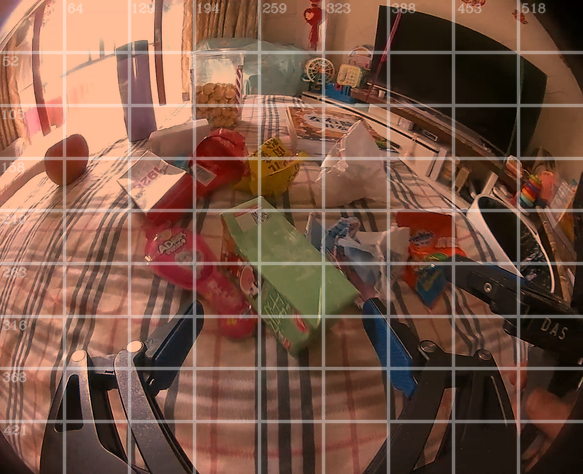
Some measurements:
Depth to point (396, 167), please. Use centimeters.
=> 28.3 cm
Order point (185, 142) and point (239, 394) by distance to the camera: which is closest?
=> point (239, 394)
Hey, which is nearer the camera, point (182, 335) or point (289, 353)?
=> point (182, 335)
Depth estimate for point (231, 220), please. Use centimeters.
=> 12.6 cm
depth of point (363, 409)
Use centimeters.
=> 9.8 cm
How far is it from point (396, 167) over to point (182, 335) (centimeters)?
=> 32.4 cm
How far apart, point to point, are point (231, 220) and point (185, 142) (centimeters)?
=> 18.3 cm
